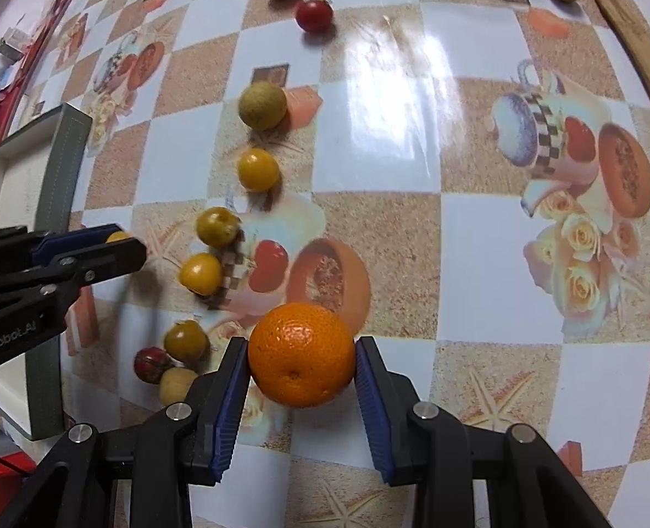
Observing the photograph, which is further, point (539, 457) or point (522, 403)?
point (522, 403)

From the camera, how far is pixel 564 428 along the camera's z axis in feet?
0.389

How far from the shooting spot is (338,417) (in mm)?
150

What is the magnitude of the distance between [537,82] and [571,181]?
0.194ft

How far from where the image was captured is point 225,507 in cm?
15.8

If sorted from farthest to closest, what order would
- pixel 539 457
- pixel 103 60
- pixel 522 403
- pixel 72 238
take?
1. pixel 103 60
2. pixel 72 238
3. pixel 522 403
4. pixel 539 457

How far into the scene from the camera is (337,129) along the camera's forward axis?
0.167m

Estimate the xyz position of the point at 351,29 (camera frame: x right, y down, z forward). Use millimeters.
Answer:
(19, -145, 174)

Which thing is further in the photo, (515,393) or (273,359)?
(515,393)

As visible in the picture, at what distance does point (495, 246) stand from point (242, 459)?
169 millimetres

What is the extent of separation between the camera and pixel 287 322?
109 mm

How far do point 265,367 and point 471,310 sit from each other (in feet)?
0.303

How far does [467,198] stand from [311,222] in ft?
0.251

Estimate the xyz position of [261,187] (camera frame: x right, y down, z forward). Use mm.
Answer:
(-31, -38, 164)

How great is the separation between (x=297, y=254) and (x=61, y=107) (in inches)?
10.17

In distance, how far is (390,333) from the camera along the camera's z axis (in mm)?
149

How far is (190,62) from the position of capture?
207 millimetres

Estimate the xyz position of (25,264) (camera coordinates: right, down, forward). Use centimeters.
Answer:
(-16.5, 0.1, 13.2)

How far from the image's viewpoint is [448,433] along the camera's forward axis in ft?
0.217

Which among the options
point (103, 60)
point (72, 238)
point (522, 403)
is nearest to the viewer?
point (522, 403)

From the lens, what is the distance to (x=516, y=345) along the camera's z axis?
0.433 ft

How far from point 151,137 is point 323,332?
0.633ft

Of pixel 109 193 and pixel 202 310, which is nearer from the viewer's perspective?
pixel 202 310
